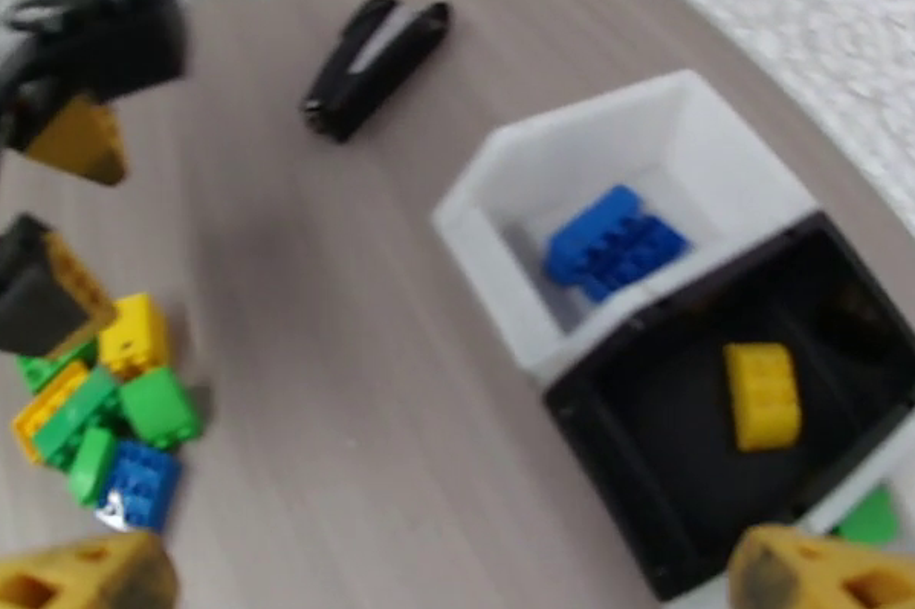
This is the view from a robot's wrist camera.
Prompt: Would you be wrong to say the blue lego seen at 613,241 is in neither the centre nor the right of the picture?
A: yes B: no
Response: A

Prompt: Pushing the blue lego seen at 613,241 from its right side in the image, would it travel toward the middle or the edge of the photo?
A: the middle B: the edge
Response: A

Prompt: If the photo were flipped horizontally, which side would the black bin seen at 651,422 be on, right or left?
A: right B: left
Response: B

